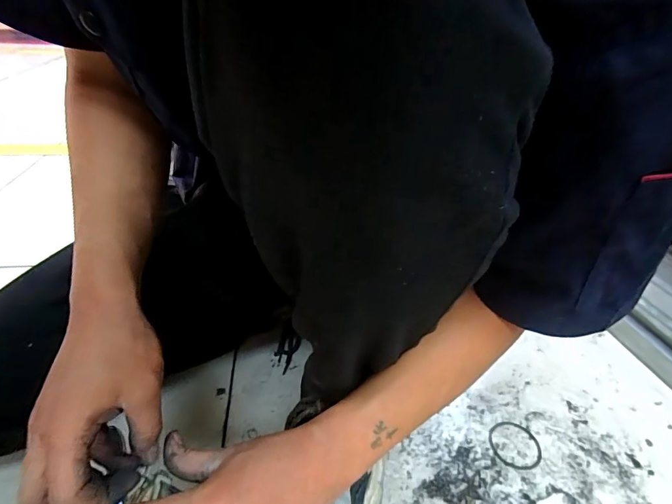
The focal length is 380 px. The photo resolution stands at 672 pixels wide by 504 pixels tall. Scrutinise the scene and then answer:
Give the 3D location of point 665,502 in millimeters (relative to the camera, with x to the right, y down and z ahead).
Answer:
(355, 271, 412)

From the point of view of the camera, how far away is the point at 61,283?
17.39 inches

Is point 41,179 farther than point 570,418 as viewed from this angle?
Yes

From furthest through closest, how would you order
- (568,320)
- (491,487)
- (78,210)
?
(491,487) → (78,210) → (568,320)

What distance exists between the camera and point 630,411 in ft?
1.632

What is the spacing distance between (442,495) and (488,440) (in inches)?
3.68

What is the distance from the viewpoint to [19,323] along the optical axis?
0.404 meters

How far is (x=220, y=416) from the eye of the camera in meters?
0.477

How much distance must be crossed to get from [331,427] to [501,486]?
0.264 metres

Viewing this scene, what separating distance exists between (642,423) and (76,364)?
24.48 inches

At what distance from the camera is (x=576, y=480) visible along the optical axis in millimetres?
427

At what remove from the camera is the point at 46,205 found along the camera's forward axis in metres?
1.068

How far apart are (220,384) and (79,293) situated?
11.28 inches

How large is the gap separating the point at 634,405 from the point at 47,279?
0.746m

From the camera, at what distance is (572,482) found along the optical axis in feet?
1.399

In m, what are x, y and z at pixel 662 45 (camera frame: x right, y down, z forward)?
(0.131, -0.082, 0.153)

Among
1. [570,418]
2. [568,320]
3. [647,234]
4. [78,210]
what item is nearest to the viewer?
[647,234]

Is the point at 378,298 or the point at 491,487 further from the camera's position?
the point at 491,487

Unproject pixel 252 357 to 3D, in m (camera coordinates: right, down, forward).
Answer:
(-0.121, 0.154, 0.553)

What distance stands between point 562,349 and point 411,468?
0.307 meters

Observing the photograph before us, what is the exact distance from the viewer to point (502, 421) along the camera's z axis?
48.4 cm

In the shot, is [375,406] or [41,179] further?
[41,179]

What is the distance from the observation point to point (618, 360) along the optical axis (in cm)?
56.0
